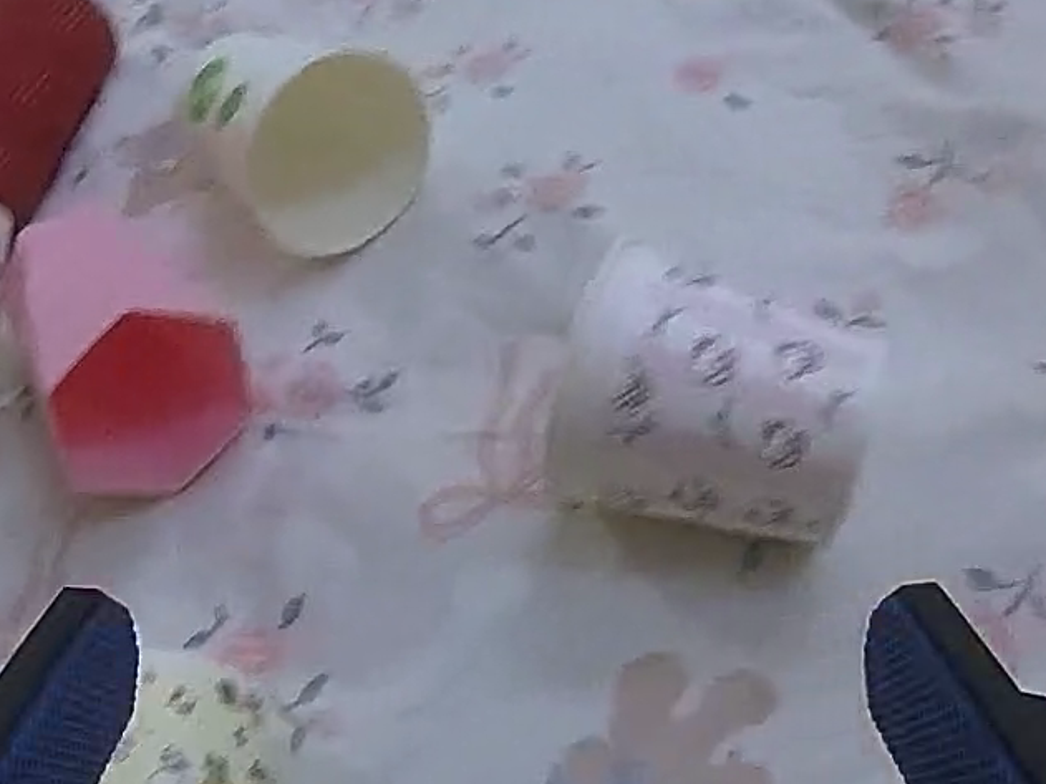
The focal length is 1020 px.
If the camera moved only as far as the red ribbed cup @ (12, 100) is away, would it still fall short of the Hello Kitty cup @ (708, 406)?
no
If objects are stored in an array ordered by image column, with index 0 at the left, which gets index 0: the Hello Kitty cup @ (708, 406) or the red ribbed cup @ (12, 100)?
the red ribbed cup
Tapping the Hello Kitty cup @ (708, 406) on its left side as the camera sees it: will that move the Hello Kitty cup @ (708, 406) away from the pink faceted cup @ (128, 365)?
yes
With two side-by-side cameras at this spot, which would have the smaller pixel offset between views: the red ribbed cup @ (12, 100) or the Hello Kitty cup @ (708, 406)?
the red ribbed cup
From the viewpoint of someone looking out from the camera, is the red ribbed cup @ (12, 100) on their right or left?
left
